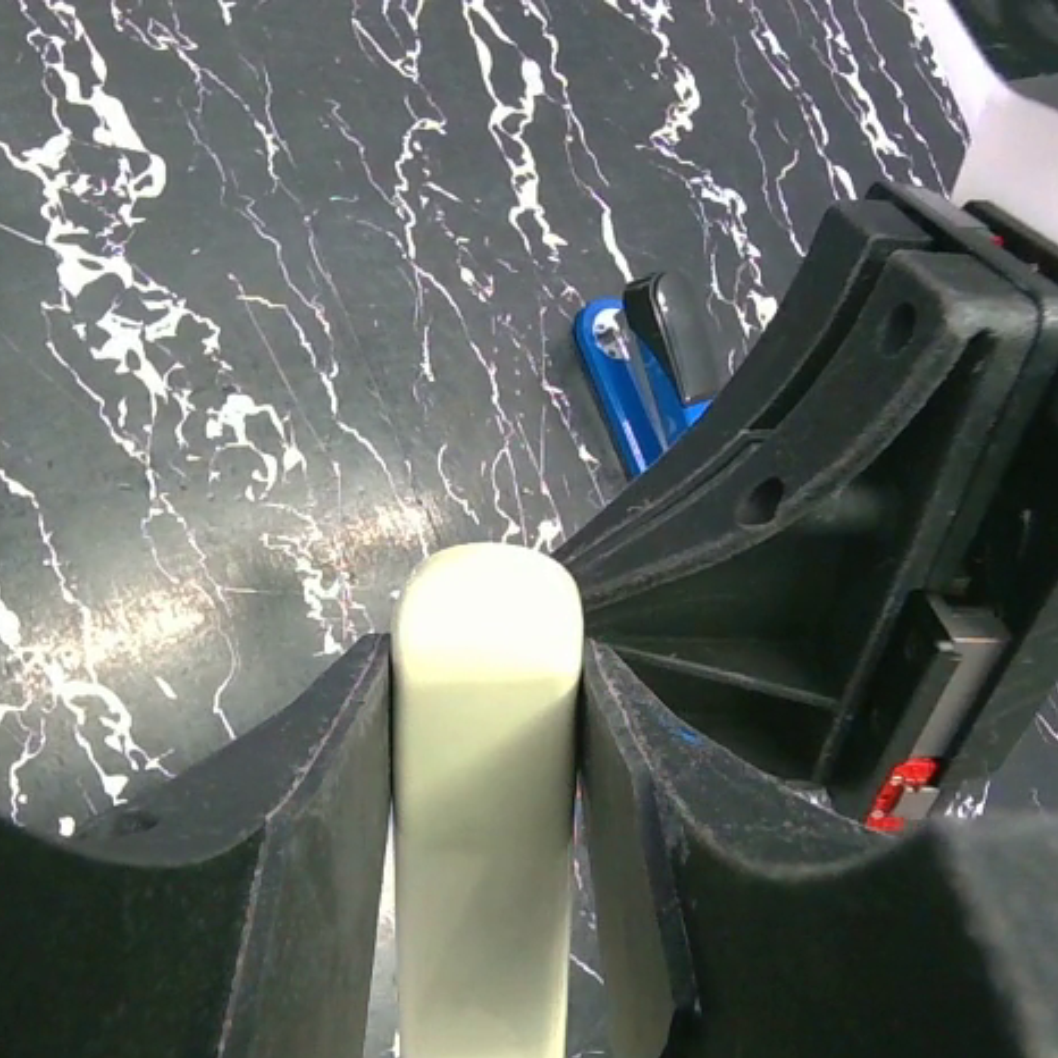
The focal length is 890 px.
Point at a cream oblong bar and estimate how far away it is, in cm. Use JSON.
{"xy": [491, 618], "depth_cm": 12.6}
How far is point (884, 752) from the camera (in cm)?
15.5
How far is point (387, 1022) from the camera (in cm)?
35.7
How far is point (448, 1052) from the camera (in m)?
0.145
